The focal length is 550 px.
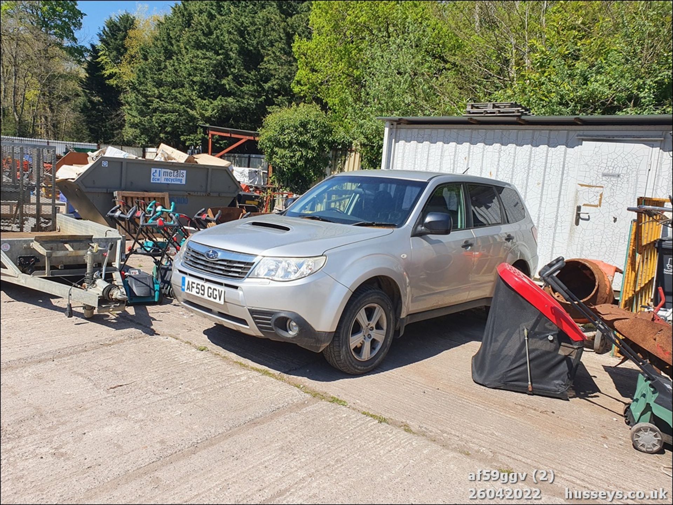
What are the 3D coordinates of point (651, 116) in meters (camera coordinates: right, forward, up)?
(4.50, 7.83, 1.94)

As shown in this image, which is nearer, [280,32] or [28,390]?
[28,390]

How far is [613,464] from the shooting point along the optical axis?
365 centimetres

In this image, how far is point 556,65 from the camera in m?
13.8

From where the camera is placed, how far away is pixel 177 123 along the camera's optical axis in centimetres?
3197

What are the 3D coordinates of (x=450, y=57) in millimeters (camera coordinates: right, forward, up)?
(4036, 19375, 6907)

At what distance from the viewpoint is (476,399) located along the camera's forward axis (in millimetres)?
4570

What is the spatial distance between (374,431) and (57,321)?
356cm

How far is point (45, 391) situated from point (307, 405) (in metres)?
1.90

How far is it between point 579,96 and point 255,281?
11.7 metres

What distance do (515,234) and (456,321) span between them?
138 cm

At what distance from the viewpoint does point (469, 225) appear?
607 cm

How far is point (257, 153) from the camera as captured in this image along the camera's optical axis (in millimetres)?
29406

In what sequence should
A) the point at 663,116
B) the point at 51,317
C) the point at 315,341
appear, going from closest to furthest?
the point at 315,341 → the point at 51,317 → the point at 663,116

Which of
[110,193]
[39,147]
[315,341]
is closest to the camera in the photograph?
[39,147]

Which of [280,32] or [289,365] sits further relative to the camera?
[280,32]

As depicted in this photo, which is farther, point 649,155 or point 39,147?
point 649,155

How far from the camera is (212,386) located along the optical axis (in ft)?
14.3

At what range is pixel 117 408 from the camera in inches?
150

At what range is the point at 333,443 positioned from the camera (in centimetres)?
362

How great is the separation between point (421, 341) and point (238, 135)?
19809 mm

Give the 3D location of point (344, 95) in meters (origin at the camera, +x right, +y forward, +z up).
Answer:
(0.34, 23.28, 6.67)

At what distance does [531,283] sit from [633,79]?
1051 cm
